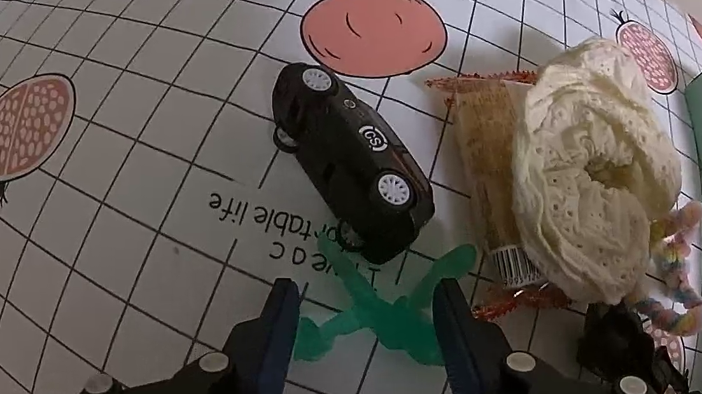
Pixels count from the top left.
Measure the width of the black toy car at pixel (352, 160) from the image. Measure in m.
about 0.034 m
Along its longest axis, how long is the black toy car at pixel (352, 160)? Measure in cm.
about 7.2 cm
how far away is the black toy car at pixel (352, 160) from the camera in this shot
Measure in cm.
about 11.8 cm
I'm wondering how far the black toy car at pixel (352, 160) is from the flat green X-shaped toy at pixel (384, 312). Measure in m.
about 0.054 m
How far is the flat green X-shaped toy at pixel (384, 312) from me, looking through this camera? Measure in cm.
about 13.0 cm
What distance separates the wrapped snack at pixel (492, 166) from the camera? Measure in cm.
about 13.0 cm
